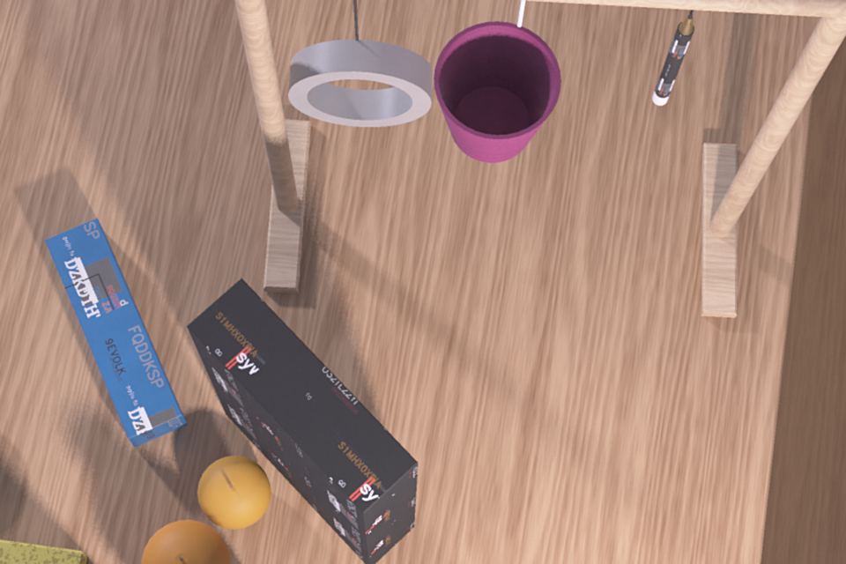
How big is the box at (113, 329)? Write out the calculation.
Physical size ≈ 19.6 cm
Edge pixels: (70, 229), (160, 436)
Apparent size = √((160 - 70)² + (436 - 229)²) = 226 px
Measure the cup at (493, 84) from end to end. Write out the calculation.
Physical size ≈ 8.9 cm
Edge pixels: (453, 138), (533, 32)
Apparent size = √((533 - 453)² + (138 - 32)²) = 133 px
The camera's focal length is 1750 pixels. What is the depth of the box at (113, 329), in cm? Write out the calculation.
Depth = focal length · physical size / apparent size = 1750 · 19.6 / 226 = 151.8 cm
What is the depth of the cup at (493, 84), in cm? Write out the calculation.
Depth = focal length · physical size / apparent size = 1750 · 8.9 / 133 = 117.1 cm
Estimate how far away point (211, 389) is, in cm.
151.7
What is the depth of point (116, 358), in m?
1.48
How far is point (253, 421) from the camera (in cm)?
134.9
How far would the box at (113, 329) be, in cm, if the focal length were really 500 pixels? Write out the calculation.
Depth = focal length · physical size / apparent size = 500 · 19.6 / 226 = 43.4 cm
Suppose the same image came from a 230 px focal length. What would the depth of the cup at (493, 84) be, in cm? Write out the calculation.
Depth = focal length · physical size / apparent size = 230 · 8.9 / 133 = 15.4 cm
